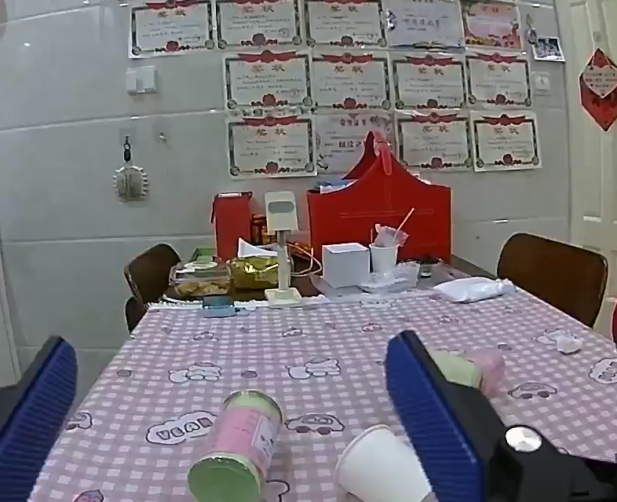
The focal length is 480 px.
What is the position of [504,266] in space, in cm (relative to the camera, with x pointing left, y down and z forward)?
(-55.2, 5.1, 128.2)

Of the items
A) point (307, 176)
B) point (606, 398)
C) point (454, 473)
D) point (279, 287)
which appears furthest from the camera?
point (307, 176)

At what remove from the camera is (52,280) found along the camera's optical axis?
4.811 feet

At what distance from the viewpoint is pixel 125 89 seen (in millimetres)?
1385

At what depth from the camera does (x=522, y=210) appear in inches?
62.83

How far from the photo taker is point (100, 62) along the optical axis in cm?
135.7

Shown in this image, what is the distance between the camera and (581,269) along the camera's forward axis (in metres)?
0.995

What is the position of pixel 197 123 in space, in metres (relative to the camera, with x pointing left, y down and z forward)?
(0.338, -0.392, 1.431)

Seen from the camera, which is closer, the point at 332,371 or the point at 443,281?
the point at 332,371

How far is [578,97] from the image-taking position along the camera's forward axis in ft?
5.094

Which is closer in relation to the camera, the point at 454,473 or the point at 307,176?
the point at 454,473

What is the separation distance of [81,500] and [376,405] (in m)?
0.363

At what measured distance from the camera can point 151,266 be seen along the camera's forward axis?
44.42 inches

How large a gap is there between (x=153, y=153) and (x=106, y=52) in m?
0.373

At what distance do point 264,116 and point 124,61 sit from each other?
48.3 cm

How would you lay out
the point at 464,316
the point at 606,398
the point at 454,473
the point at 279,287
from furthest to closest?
the point at 279,287 > the point at 464,316 > the point at 606,398 > the point at 454,473

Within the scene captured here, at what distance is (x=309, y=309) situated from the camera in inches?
38.46

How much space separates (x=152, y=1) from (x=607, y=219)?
2342 millimetres

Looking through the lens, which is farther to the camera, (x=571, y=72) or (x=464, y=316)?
(x=571, y=72)

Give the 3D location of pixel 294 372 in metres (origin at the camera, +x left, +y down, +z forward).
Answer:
(0.017, 0.177, 0.691)

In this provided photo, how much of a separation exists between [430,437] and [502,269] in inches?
51.18

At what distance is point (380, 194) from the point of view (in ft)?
4.332

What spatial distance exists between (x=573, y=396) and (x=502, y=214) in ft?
3.702
